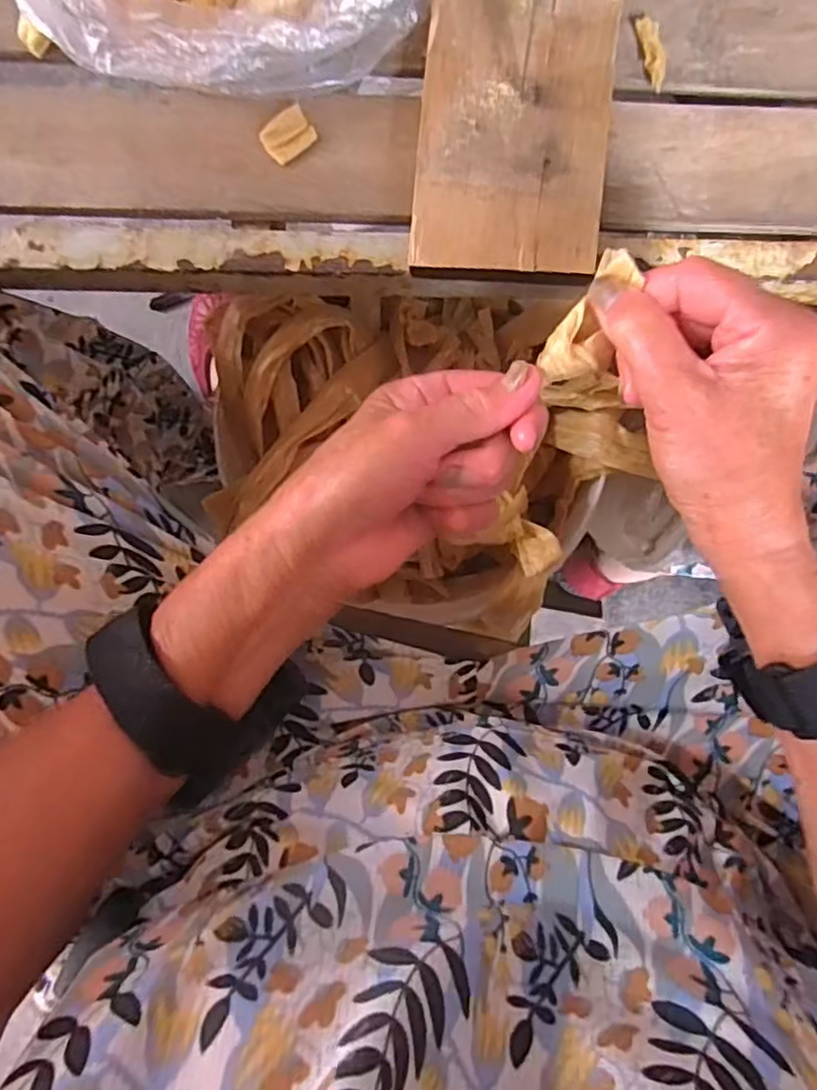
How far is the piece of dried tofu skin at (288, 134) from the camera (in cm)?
31.3
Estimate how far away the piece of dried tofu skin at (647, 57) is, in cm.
31.8
